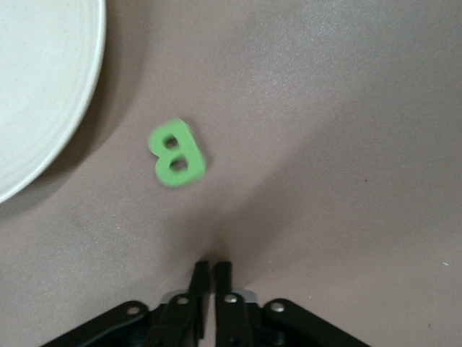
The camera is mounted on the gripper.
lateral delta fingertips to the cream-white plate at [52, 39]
Left by 8.1 centimeters

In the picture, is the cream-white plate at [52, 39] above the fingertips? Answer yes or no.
Yes

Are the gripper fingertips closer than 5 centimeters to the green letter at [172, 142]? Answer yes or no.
No

